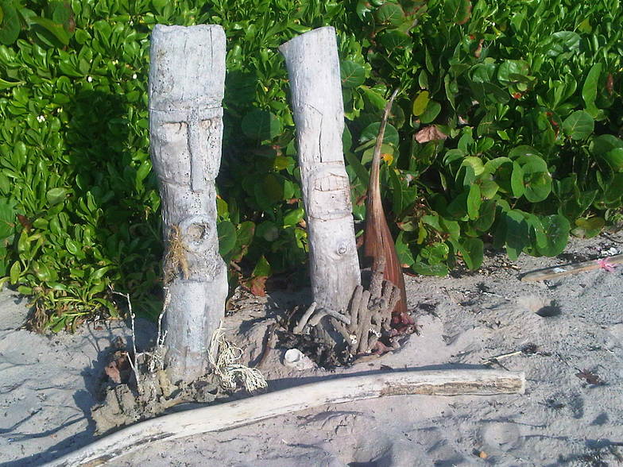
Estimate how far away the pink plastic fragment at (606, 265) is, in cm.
385.1
